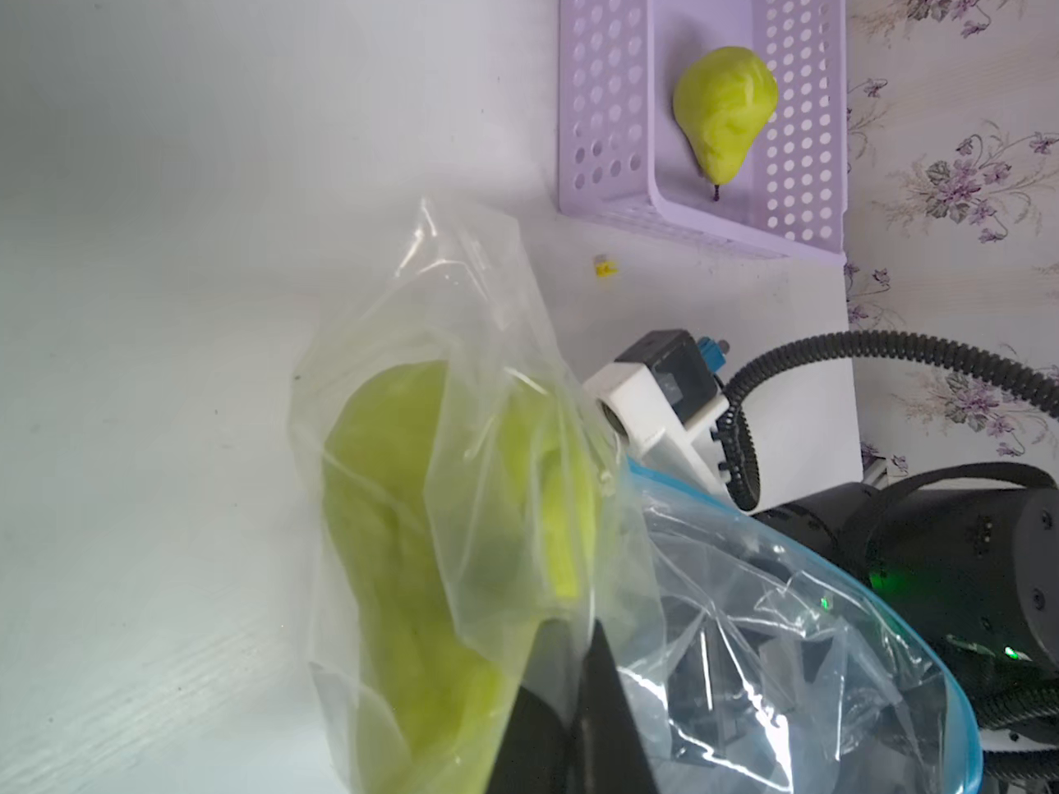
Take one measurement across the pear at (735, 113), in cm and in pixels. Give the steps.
Real size ≈ 6.8 cm
Edges: (688, 138), (777, 92)
Apparent size = sqrt((777 - 688)^2 + (138 - 92)^2) = 100 px
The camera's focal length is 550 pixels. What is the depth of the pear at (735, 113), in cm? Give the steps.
Depth = focal length * real size / apparent size = 550 * 6.8 / 100 = 37.4 cm
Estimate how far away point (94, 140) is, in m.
0.198
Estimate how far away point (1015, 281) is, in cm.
61.4
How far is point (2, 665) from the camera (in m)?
0.180
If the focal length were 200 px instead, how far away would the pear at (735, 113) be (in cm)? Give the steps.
Depth = focal length * real size / apparent size = 200 * 6.8 / 100 = 13.6 cm
